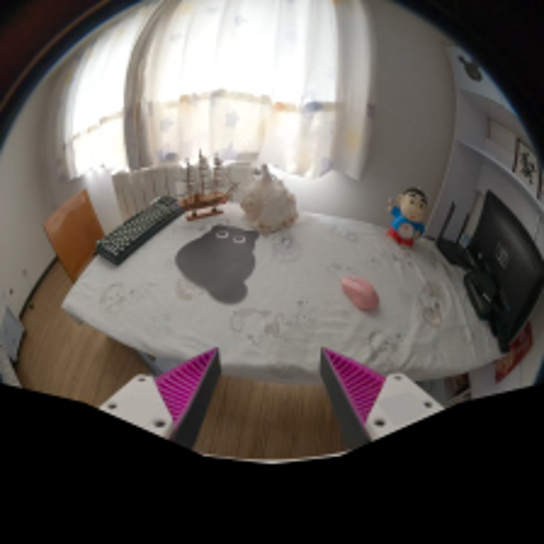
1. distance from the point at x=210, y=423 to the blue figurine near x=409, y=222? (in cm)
~125.1 cm.
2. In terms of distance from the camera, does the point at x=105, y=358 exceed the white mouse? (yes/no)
I can't answer that: there isn't a white mouse in the photo.
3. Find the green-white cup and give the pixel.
This photo doesn't show any green-white cup.
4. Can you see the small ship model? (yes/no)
Yes.
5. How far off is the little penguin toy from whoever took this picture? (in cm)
I don't see a little penguin toy.
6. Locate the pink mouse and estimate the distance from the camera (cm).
x=363, y=295, 46.1 cm
